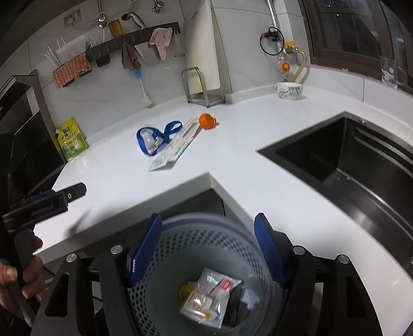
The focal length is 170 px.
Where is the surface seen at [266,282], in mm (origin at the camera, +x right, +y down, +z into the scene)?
(87, 163, 187)

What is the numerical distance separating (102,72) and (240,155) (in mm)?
711

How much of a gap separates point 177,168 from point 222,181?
0.097m

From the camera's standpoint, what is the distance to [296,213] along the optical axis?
170 mm

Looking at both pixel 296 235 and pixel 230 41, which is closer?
pixel 296 235

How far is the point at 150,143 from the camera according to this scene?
37.2cm

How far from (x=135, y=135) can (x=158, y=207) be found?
37.4 centimetres

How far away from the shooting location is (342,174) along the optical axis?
43.6cm

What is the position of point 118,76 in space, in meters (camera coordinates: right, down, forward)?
(-0.394, -0.417, 0.587)

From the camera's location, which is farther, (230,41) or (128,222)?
(230,41)

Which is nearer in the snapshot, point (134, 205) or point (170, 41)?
point (134, 205)

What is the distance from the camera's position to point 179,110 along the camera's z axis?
2.227 feet

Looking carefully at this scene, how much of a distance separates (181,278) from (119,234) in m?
0.216

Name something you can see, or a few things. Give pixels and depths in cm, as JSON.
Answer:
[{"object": "wrapper", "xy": [175, 150], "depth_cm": 35.9}, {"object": "bottle brush", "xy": [146, 96], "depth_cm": 68.3}, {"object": "yellow-green pouch", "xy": [72, 139], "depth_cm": 58.1}, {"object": "patterned bowl", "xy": [289, 91], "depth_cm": 50.7}, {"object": "black sink", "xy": [342, 155], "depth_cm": 42.7}, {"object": "perforated grey bin", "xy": [180, 242], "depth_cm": 31.6}]

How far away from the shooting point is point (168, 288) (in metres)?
0.327

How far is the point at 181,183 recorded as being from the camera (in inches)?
10.45

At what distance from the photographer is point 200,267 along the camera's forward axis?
1.196 ft

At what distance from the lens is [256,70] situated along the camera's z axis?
1.910 ft
